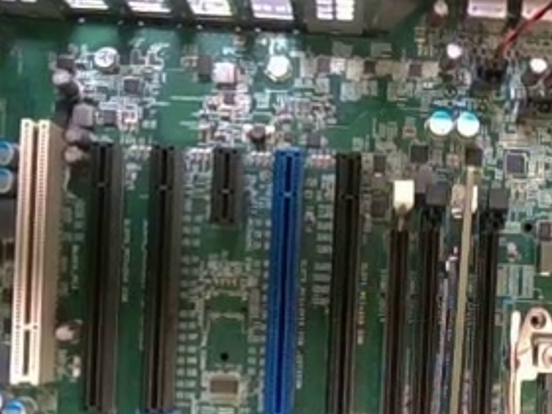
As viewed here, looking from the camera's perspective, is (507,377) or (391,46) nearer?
(507,377)

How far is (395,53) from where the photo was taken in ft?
0.908

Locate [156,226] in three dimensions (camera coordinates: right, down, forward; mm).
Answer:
(-39, 7, 264)

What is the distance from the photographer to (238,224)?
0.873ft

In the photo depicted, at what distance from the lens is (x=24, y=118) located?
28.3 centimetres

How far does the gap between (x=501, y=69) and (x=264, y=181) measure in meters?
0.088

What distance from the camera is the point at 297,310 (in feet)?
0.873

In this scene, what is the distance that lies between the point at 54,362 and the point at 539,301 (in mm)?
169

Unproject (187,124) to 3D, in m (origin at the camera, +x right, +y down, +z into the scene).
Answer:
(-0.030, -0.028, 0.279)

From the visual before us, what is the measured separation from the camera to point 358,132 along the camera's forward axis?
274 mm

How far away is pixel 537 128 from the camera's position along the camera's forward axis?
0.269 meters

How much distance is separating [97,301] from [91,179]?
0.040 metres

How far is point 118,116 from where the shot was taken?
281mm

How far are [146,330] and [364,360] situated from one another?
74 millimetres

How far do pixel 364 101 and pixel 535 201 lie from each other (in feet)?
0.227

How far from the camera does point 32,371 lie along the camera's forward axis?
0.256 meters

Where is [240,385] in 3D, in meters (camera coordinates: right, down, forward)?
(-0.012, 0.062, 0.266)

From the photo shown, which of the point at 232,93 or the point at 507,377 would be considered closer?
the point at 507,377

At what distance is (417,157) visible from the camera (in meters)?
0.270

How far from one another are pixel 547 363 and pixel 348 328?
0.070 meters
